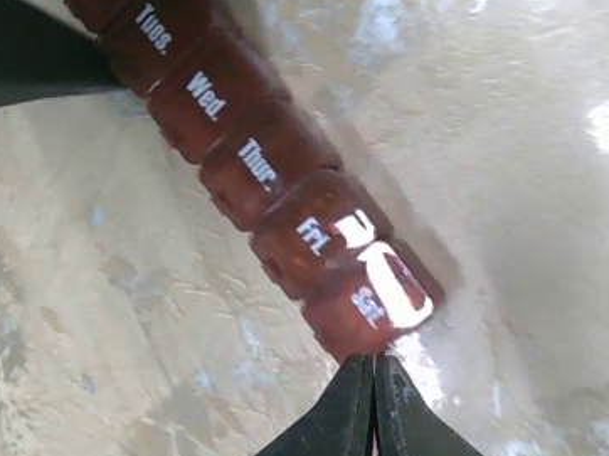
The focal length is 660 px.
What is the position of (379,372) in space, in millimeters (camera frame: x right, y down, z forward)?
(16, 30, 134)

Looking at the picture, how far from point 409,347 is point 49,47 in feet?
0.49

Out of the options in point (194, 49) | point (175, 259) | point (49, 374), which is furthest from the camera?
point (49, 374)

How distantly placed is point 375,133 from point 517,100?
0.156ft

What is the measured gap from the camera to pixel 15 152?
0.28 metres

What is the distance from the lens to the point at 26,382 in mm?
290

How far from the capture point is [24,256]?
285 millimetres

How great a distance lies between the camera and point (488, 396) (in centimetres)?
21.6

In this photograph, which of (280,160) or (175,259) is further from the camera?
(175,259)

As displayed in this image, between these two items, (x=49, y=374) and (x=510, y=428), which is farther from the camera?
(x=49, y=374)

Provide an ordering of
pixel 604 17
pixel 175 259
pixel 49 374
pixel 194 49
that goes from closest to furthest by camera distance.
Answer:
pixel 604 17 < pixel 194 49 < pixel 175 259 < pixel 49 374

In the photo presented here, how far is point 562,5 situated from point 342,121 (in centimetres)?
7.9

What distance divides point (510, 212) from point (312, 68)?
0.275 feet

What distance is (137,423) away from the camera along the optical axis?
0.887 ft

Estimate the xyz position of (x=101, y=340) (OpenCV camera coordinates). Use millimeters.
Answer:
(-81, 46, 274)

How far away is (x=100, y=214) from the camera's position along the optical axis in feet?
0.89

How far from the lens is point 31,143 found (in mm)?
280

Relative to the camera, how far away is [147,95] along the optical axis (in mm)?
231

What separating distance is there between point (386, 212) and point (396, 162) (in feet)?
0.06

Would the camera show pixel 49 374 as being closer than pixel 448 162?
No

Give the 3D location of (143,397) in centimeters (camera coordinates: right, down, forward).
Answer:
(-6.4, 6.8, 26.8)

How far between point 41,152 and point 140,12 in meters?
0.08

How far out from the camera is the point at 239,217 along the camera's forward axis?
0.22 m
